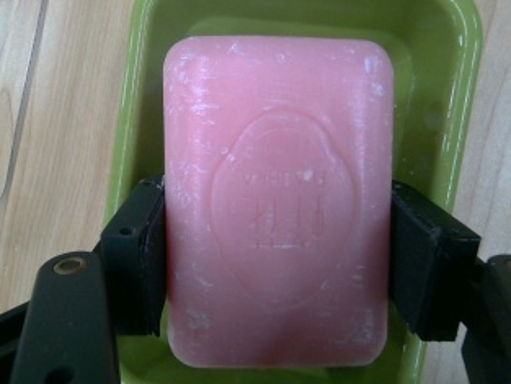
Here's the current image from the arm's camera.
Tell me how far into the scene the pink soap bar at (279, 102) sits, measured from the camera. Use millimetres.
65 millimetres.
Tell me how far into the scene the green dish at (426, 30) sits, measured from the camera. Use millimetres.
94 millimetres.
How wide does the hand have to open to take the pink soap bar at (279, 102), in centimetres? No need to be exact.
4 centimetres.
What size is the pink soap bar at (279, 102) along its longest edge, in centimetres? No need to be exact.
6 centimetres.
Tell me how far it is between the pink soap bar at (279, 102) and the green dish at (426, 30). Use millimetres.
58 millimetres.
